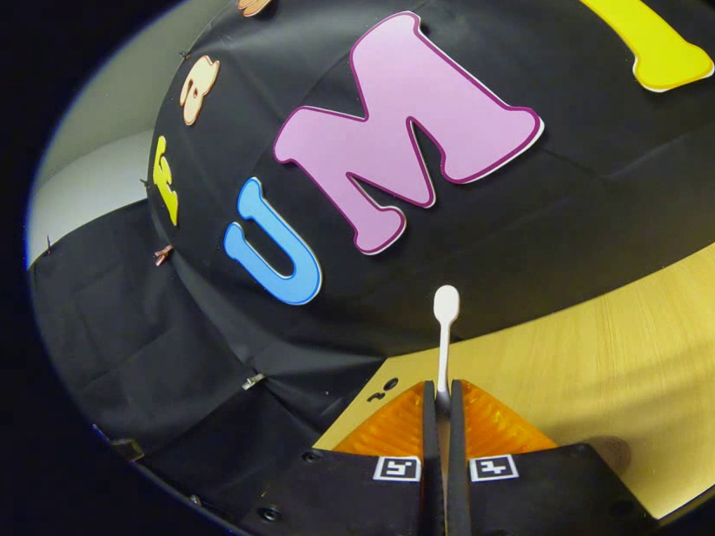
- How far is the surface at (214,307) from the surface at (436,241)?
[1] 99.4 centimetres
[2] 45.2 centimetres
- 1
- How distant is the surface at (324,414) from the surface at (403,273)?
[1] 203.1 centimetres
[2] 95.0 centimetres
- 2
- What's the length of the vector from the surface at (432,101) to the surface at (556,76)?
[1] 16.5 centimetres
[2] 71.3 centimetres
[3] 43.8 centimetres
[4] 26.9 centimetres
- 1
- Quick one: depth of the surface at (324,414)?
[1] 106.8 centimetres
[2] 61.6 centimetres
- 1
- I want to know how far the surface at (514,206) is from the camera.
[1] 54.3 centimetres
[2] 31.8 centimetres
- 2
